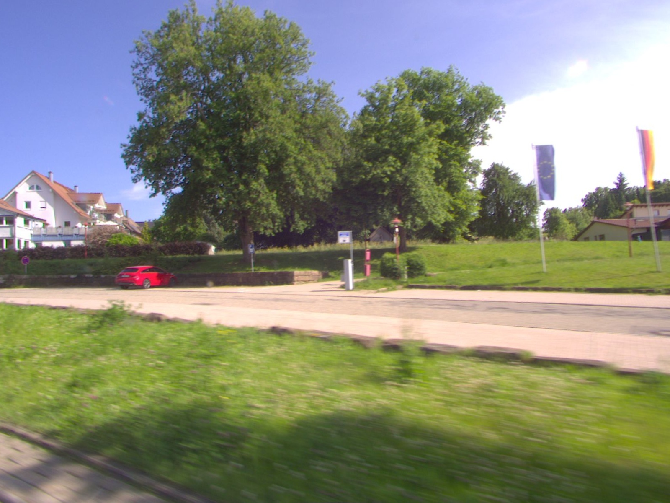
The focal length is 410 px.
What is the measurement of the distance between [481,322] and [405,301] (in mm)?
6152

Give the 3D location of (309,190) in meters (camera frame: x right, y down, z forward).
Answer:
(-1.77, -4.08, 28.52)

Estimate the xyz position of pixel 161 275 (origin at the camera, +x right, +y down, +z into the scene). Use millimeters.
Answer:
(-11633, 1526, 27552)

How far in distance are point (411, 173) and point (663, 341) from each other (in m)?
23.7

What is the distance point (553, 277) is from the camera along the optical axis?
22215mm

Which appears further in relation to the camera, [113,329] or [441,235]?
[441,235]

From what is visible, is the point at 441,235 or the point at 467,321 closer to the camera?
the point at 467,321

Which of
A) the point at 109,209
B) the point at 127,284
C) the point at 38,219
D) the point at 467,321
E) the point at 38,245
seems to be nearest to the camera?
the point at 467,321

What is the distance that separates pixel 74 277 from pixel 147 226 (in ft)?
153

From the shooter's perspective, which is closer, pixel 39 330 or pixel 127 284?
pixel 39 330

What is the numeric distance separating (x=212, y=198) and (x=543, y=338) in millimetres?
26721

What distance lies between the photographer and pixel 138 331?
6.72 m

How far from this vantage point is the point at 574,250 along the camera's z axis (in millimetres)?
35822

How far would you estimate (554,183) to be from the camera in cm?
2342

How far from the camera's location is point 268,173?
28.4 metres

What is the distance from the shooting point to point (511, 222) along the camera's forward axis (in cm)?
6953

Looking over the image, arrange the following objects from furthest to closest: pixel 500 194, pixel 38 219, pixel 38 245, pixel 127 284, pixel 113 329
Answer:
pixel 500 194 > pixel 38 219 > pixel 38 245 > pixel 127 284 > pixel 113 329

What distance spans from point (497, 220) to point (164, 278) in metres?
59.9

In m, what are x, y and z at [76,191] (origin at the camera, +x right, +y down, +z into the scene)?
(-47.35, -10.59, 75.59)

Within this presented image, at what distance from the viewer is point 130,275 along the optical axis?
25513 mm

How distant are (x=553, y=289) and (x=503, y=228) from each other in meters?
52.8

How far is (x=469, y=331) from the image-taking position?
903cm

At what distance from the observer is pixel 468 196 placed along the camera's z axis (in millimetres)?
47325
